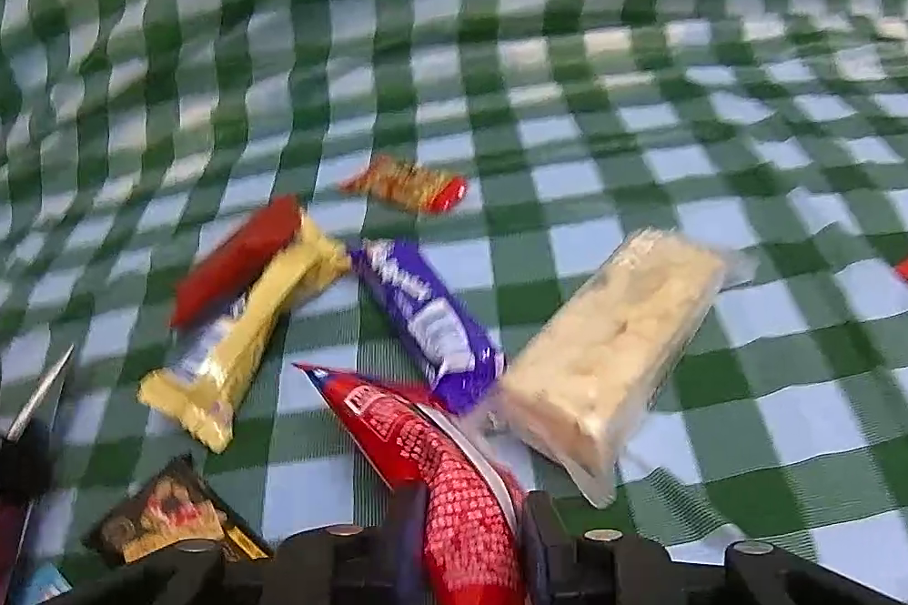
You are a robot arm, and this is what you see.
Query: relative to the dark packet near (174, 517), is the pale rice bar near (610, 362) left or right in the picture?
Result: right
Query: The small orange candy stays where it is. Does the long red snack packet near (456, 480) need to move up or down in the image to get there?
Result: up
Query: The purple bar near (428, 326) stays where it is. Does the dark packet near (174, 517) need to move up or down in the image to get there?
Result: up
